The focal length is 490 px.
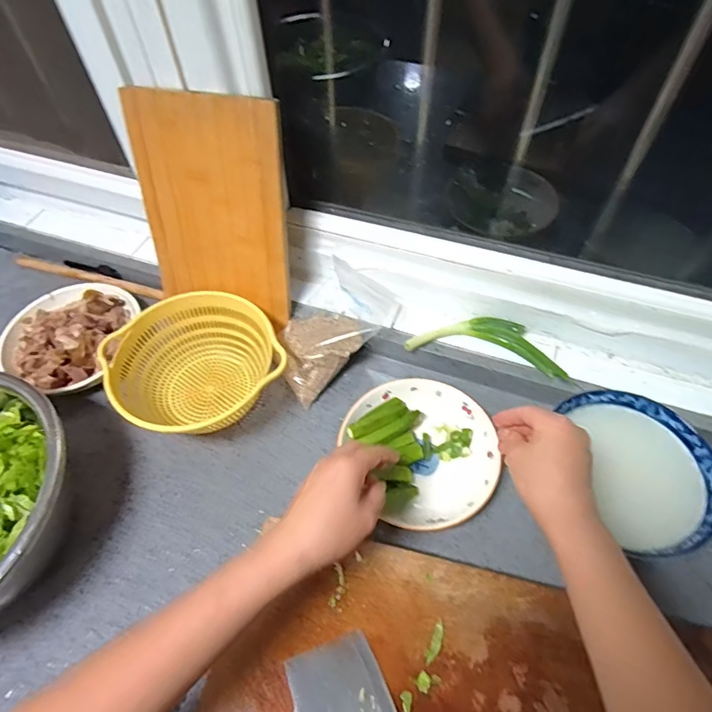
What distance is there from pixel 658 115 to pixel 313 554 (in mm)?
523

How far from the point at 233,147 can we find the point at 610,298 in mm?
442

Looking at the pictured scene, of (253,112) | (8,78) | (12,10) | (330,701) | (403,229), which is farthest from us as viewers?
(8,78)

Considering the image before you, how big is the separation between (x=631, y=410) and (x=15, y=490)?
0.635 metres

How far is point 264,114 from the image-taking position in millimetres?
487

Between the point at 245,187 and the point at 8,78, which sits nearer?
the point at 245,187

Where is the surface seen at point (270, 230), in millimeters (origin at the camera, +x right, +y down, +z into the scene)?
(-99, -145, 563)

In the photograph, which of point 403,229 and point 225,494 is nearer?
point 225,494

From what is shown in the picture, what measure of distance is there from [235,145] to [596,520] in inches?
18.85

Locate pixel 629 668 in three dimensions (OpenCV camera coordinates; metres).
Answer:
(0.162, 0.186, 0.289)

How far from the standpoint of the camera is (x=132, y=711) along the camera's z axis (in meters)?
0.287

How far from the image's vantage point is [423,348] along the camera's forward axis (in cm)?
60.1

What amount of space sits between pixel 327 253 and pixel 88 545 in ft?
1.423

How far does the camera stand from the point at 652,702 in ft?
0.895

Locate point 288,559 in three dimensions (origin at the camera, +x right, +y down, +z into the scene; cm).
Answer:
(-4.8, 14.4, 34.5)

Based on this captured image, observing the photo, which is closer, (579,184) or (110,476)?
(110,476)

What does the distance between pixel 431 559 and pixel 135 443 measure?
1.188ft

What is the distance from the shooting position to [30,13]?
2.281ft

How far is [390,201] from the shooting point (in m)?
0.705

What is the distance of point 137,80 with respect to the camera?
51.8 centimetres

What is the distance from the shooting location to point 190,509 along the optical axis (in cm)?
53.5

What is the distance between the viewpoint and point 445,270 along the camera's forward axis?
1.956 ft

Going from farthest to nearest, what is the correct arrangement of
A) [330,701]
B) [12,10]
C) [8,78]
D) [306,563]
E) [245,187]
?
[8,78] → [12,10] → [245,187] → [330,701] → [306,563]
